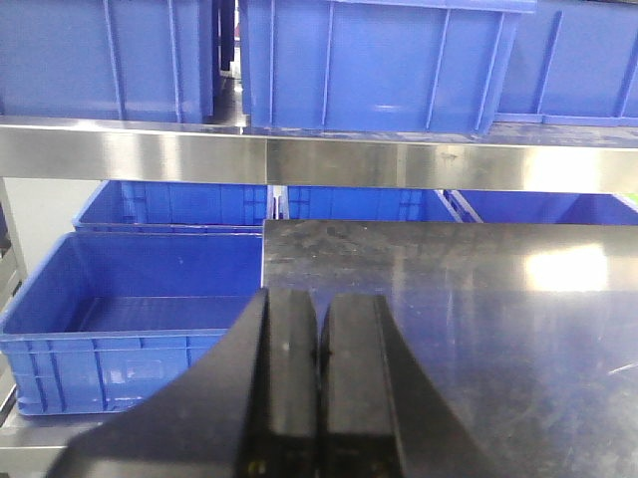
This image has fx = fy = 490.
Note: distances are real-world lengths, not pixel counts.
Q: Now find how far the spot at (473,20) is from the spot at (361,99). Tell me briefly.
A: Looks like 6.1 inches.
Q: Is there an open blue crate in view? Write 1 for yes and 0 for no.
A: 1
Q: distance camera the spot at (24,431)
Tell me briefly.
A: About 30.9 inches from the camera.
